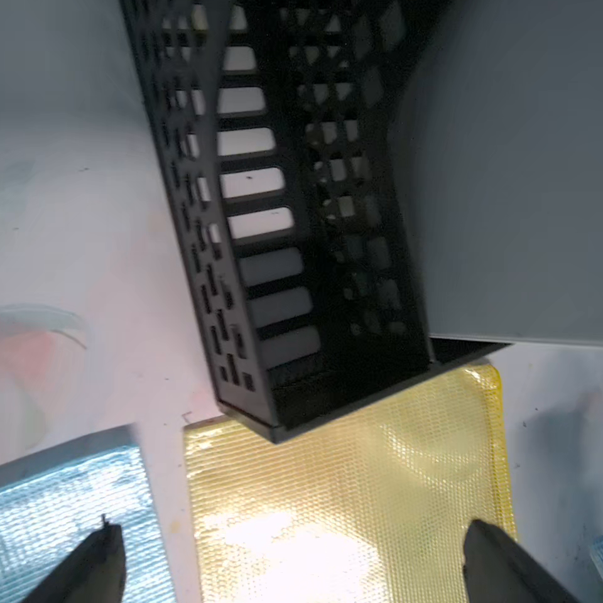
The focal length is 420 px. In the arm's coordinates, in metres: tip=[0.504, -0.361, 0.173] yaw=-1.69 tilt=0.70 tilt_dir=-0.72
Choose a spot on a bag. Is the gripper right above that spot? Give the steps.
Bag: pixel (348, 529)
Going straight down, the gripper lands at: (176, 408)
Offset right in the image ≈ 0.108 m
Offset up in the image ≈ -0.079 m
Image right, in the arm's axes = (cos(yaw), sin(yaw)) = (cos(-1.69), sin(-1.69)) = (-0.119, -0.993)
Image up, in the arm's axes = (-sin(yaw), cos(yaw)) = (0.993, -0.119)
Move = offset right × image right + offset up × image up = 0.108 × (-0.119, -0.993) + (-0.079) × (0.993, -0.119) = (-0.091, -0.098) m
New position = tip + move = (0.504, -0.361) + (-0.091, -0.098) = (0.413, -0.459) m
Length of the move = √((-0.091)² + (-0.098)²) = 0.134 m
Lined up (within 0.02 m)? 0.134 ≥ 0.02, so no
